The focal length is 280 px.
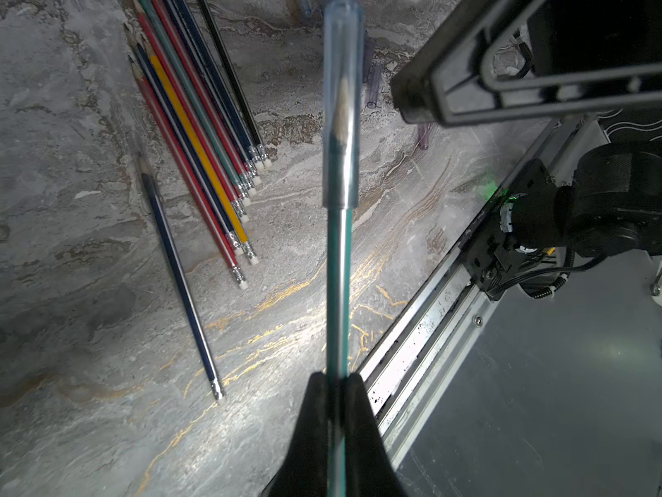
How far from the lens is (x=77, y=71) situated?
198mm

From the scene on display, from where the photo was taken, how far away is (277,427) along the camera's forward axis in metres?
0.23

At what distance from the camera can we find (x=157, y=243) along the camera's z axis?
210mm

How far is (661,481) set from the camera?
1.384 ft

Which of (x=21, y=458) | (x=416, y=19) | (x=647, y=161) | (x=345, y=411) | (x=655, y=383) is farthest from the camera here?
(x=655, y=383)

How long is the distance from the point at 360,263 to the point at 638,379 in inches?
19.85

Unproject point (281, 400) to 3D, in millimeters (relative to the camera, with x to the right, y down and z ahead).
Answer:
(-40, 116, 234)

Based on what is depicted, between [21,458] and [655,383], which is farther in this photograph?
[655,383]

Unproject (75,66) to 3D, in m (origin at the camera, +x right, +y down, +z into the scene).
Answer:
(-0.182, -0.121, 0.197)

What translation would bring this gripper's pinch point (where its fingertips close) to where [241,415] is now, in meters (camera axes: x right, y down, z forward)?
(-0.073, 0.074, 0.126)

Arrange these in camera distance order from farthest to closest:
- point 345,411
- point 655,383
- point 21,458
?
1. point 655,383
2. point 21,458
3. point 345,411

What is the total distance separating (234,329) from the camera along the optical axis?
8.85 inches

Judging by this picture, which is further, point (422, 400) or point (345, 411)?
point (422, 400)

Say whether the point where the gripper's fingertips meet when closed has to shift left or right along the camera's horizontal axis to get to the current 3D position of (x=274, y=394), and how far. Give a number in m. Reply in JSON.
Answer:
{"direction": "left", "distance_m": 0.049}

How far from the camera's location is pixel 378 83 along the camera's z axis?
29.0cm

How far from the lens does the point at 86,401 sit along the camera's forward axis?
7.49 inches

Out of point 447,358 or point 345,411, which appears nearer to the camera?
point 345,411

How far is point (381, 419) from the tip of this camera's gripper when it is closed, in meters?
0.20

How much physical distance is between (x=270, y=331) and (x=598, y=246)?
1.034 feet

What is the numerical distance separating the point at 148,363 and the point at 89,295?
58mm

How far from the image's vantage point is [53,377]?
0.18 metres

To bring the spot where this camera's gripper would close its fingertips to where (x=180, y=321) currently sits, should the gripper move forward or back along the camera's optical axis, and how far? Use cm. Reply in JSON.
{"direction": "forward", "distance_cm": 11.4}

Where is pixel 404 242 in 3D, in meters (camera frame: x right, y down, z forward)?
(0.077, -0.006, 0.288)

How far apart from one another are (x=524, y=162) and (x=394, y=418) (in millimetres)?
350

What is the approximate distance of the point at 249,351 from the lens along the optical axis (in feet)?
0.75

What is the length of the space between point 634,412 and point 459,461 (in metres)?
0.34

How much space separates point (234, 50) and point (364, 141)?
0.14m
